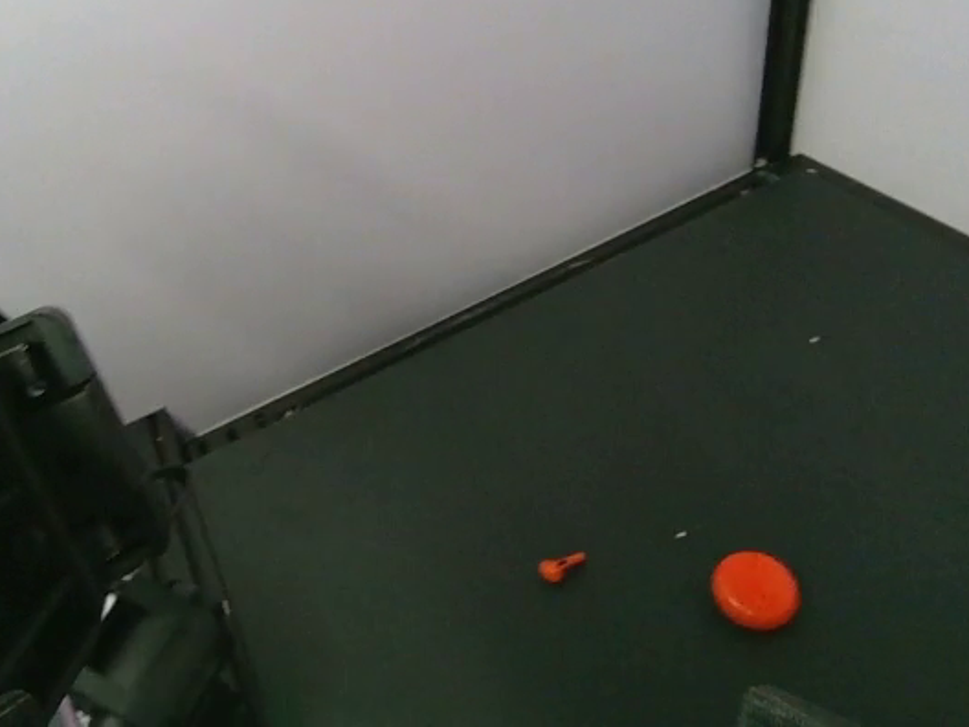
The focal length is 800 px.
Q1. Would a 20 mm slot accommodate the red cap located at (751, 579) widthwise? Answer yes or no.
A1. No

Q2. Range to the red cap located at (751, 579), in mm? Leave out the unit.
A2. 507

